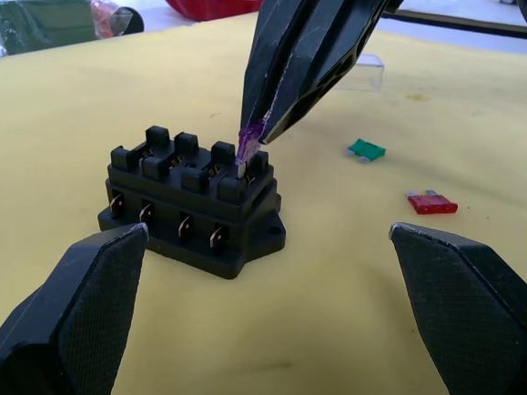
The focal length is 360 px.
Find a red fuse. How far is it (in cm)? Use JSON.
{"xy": [432, 204], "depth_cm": 16.8}
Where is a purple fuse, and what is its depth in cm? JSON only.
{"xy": [248, 143], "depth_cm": 12.7}
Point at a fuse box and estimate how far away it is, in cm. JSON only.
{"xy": [191, 206], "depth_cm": 13.9}
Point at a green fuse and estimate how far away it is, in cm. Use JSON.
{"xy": [366, 150], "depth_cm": 21.5}
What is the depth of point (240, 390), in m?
0.098
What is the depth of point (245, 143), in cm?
12.7
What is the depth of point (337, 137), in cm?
23.5
